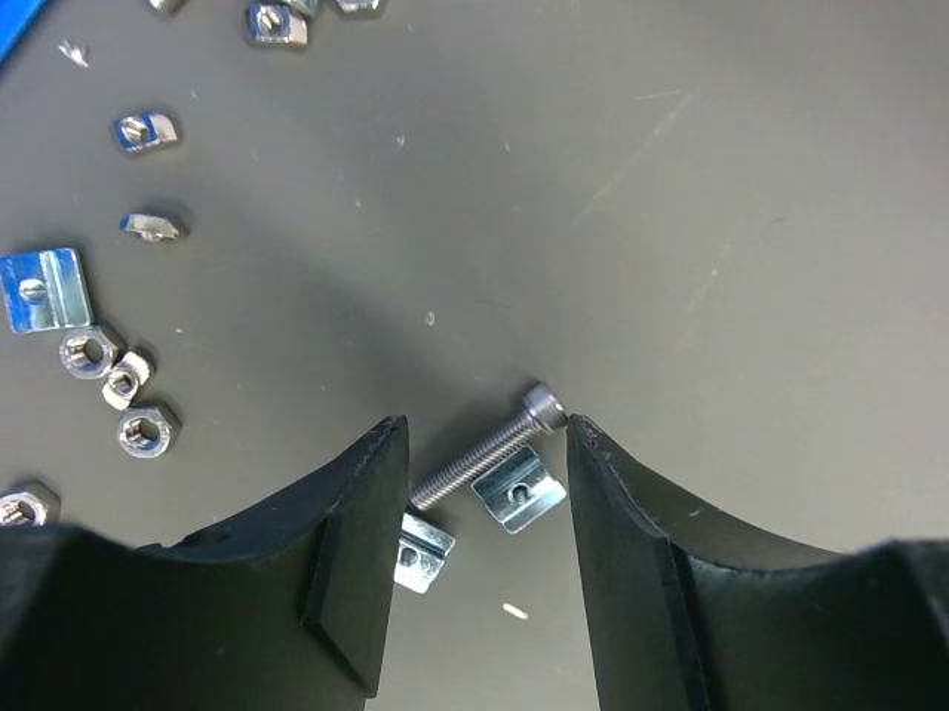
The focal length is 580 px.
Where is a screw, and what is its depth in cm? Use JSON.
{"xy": [541, 415], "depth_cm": 15.8}
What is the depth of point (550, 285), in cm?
15.3
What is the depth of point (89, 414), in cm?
15.4
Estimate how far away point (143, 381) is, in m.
0.150
